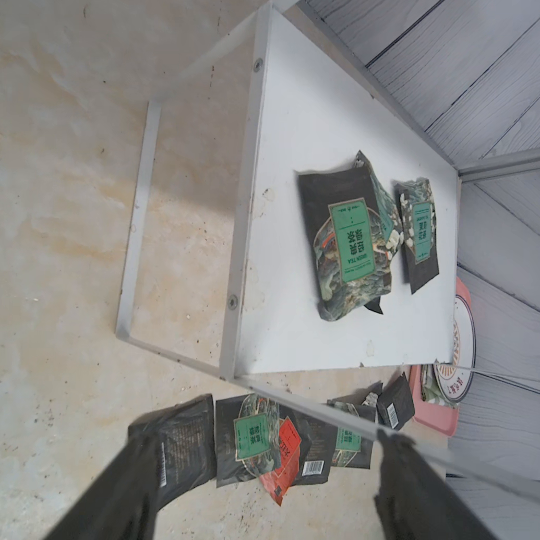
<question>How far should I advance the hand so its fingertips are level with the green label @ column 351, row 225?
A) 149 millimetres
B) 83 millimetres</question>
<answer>A</answer>
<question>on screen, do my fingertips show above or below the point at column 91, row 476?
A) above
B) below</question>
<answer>A</answer>
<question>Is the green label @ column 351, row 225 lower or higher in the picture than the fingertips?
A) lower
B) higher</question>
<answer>B</answer>
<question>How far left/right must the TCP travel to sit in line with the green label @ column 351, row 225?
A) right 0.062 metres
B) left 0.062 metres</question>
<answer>A</answer>
